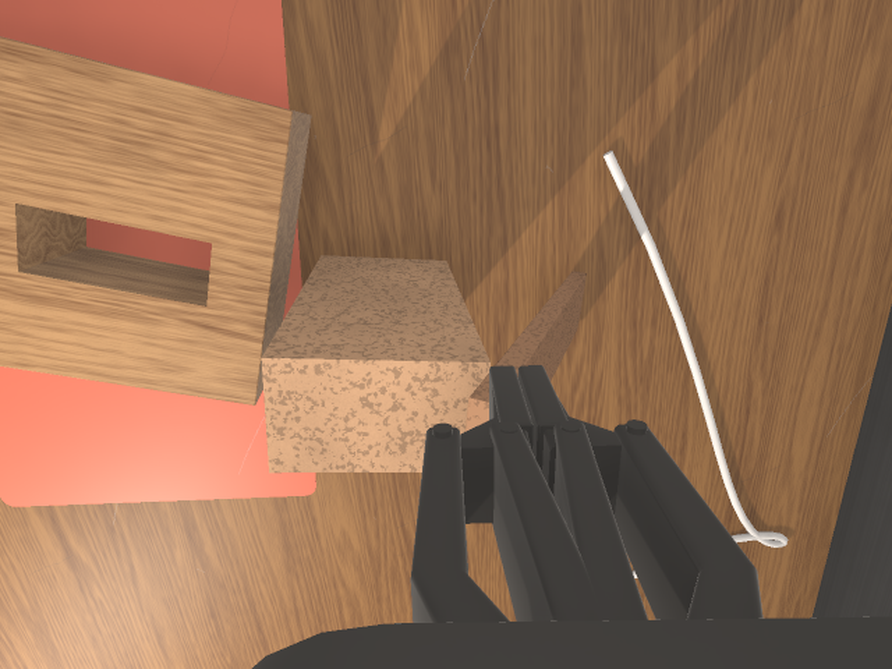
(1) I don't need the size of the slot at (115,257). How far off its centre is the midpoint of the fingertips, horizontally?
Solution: 18.2 cm
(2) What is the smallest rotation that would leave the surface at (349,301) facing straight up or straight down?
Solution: 90°
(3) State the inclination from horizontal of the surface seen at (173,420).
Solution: 0°
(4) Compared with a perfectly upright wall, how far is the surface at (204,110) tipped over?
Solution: 90°
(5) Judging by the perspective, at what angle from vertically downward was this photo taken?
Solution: 22°
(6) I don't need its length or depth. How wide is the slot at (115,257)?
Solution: 3.6 cm
